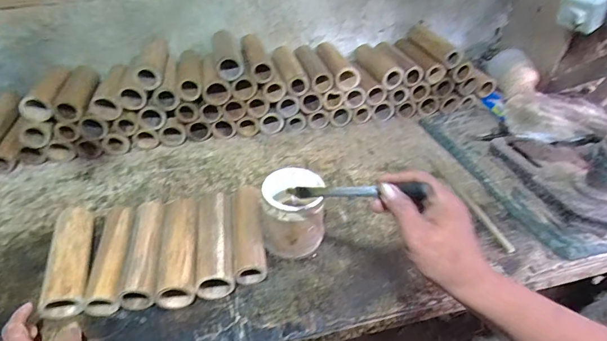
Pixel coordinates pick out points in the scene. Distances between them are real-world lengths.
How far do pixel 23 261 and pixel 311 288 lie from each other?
482 mm

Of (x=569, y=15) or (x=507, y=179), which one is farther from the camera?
(x=507, y=179)

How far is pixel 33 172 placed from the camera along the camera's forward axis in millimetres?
797

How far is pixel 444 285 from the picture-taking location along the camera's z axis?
0.355 metres

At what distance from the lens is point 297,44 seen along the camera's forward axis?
969mm

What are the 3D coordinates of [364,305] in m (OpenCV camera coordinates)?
(0.089, 0.199, 0.557)

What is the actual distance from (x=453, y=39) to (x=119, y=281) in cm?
102.7

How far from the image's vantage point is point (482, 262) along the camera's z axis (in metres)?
0.355

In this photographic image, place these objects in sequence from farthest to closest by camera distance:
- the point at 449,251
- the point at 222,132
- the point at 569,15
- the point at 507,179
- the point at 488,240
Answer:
the point at 222,132, the point at 507,179, the point at 488,240, the point at 569,15, the point at 449,251

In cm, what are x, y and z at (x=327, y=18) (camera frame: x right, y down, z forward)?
(6.2, -38.4, 95.1)

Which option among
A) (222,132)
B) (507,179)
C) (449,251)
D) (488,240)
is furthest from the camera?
(222,132)

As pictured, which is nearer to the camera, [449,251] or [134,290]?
[449,251]

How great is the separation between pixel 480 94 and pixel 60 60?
1.055 metres

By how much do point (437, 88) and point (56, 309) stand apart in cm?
91.3

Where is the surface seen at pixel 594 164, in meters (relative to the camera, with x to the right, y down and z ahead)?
(0.506, -0.010, 0.657)

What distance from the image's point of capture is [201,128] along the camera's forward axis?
0.869m

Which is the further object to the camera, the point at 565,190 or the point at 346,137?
the point at 346,137

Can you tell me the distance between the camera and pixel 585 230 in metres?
0.639

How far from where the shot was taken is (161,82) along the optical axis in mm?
786

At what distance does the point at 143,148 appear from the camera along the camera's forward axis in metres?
0.857

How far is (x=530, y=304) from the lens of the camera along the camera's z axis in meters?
0.336

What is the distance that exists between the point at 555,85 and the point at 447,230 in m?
0.887

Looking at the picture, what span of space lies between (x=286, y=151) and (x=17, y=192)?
551mm
